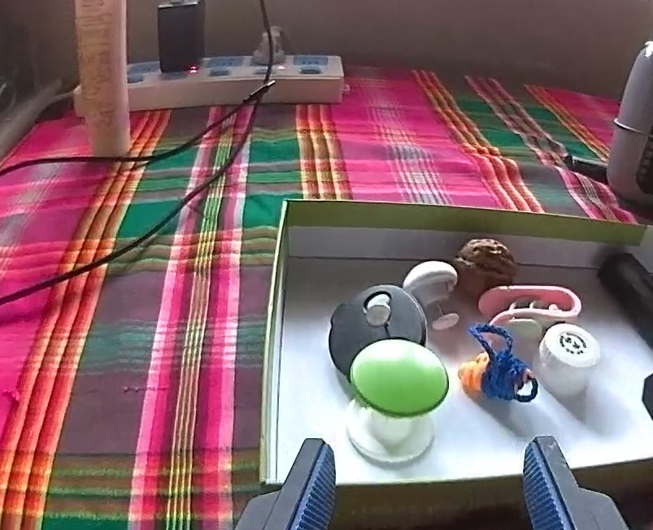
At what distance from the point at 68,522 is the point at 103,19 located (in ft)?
0.984

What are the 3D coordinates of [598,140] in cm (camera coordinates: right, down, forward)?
(26.4, -13.3, 43.9)

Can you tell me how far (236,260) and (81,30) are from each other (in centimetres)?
21.4

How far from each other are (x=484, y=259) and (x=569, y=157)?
0.219m

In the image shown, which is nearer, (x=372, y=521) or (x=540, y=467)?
(x=540, y=467)

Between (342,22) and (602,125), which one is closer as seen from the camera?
(602,125)

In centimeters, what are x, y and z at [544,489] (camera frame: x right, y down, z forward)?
(4.4, 4.6, 8.8)

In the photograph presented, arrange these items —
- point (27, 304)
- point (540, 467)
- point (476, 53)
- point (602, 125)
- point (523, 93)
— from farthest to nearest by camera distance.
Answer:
point (476, 53) > point (523, 93) > point (602, 125) > point (27, 304) > point (540, 467)

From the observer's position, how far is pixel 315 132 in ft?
1.261

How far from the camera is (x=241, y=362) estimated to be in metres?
0.208

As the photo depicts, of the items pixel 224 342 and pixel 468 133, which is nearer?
pixel 224 342

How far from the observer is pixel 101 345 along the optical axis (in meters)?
0.214

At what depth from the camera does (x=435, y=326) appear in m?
0.218

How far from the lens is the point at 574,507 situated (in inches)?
3.05

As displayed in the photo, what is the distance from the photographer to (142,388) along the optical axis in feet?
0.645

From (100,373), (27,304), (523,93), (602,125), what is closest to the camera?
(100,373)

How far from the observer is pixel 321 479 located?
0.348 feet

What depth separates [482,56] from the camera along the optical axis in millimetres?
579

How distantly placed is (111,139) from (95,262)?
14.0 centimetres

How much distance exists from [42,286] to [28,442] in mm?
87

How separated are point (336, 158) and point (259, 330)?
16.6 cm

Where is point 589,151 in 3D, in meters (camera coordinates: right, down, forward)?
(0.236, -0.111, 0.409)

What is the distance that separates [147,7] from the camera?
0.511 m
